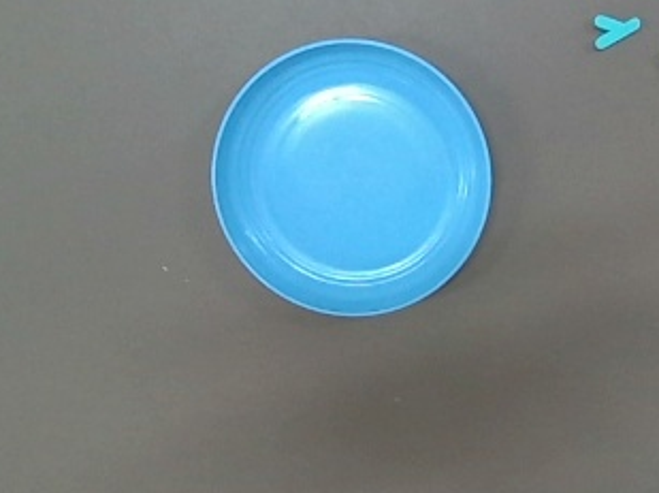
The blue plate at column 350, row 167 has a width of 19.7 centimetres.
